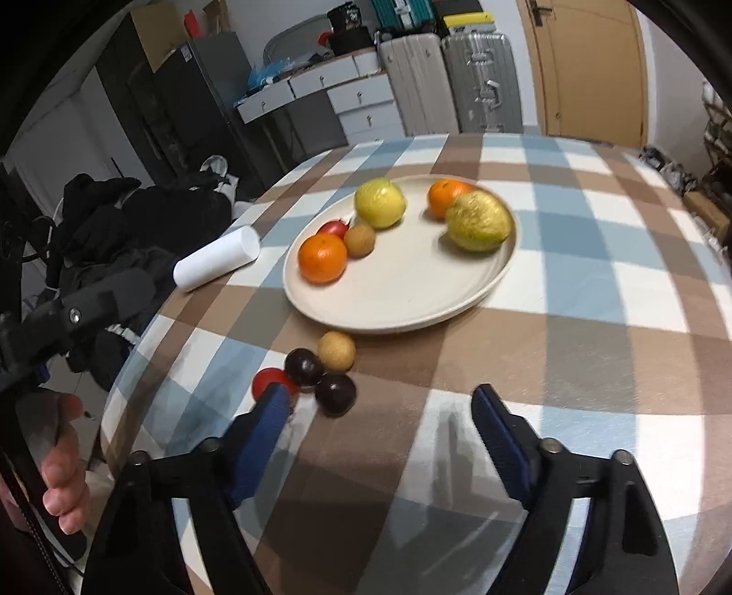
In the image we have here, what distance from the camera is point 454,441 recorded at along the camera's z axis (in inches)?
5.35

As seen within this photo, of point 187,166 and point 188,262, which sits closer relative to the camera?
point 188,262

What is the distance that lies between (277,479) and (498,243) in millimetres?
219

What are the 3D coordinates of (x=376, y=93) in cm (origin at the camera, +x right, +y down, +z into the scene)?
(-1.3, -118.2, 113.7)

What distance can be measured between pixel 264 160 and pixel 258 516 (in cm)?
211.2

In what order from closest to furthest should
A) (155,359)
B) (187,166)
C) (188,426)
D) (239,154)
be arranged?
(188,426) < (155,359) < (239,154) < (187,166)

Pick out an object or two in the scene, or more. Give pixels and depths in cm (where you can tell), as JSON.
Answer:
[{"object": "tan longan", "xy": [337, 350], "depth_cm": 17.0}, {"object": "tomato", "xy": [270, 380]}, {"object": "cream plate", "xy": [398, 284], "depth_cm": 21.5}]

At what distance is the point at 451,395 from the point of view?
153 mm

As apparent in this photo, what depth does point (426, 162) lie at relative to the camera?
0.36m

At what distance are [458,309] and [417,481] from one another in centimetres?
9.8

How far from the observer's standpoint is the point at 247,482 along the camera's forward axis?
6.6 centimetres

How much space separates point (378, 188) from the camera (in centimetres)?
23.9

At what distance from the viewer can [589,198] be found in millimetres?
225

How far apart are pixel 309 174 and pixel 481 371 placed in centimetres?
47.6

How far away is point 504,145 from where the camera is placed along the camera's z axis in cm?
35.0

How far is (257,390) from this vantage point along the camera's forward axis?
6.32 inches

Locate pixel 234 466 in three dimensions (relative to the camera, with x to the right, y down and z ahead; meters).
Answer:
(-0.040, 0.041, 0.062)

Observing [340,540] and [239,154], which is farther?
[239,154]
